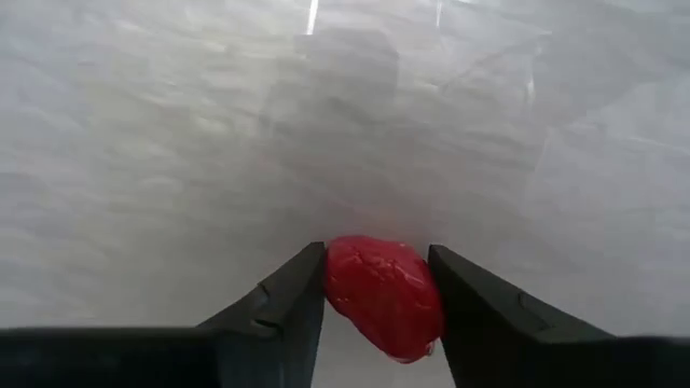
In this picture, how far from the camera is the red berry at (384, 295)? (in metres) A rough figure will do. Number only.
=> 0.09
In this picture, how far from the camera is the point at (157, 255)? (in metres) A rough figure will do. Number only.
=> 0.11
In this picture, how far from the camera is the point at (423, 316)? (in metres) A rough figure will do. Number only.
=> 0.08
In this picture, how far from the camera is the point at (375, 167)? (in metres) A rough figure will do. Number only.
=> 0.10
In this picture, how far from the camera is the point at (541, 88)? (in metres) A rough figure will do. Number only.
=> 0.10
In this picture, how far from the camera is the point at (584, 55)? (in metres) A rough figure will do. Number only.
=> 0.09
